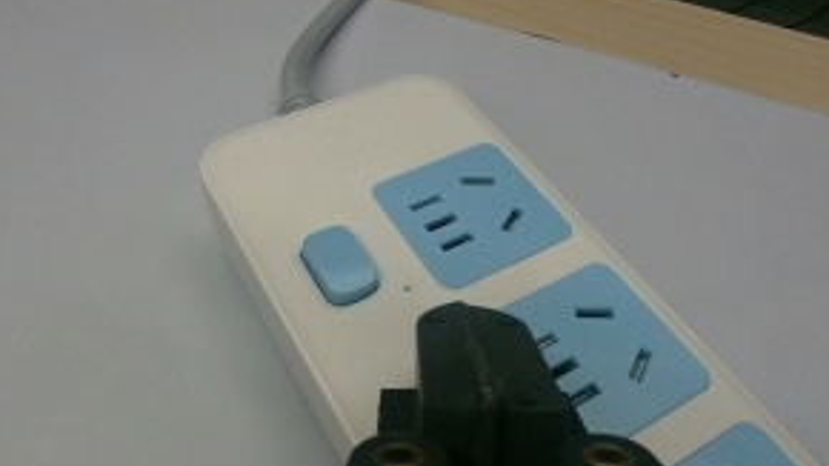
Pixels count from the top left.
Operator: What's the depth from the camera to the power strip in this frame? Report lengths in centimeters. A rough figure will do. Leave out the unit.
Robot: 14
